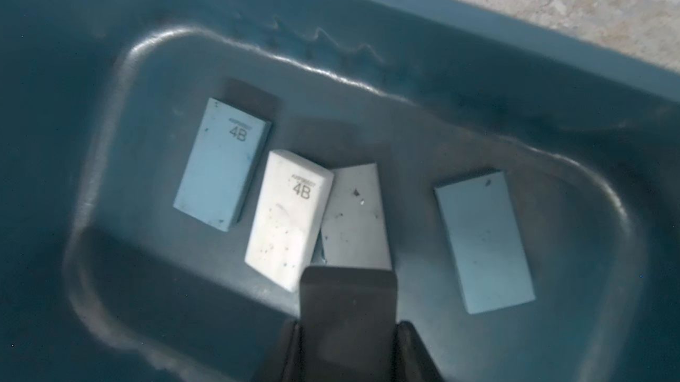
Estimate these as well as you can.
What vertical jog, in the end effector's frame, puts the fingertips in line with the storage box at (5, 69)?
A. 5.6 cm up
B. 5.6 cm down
A. 5.6 cm up
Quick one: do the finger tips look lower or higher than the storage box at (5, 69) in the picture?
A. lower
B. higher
A. lower
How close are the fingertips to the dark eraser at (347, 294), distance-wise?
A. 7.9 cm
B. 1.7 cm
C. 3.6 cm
B. 1.7 cm
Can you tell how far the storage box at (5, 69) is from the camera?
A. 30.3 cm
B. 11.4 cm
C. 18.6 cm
B. 11.4 cm
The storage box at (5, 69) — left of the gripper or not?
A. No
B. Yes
B. Yes
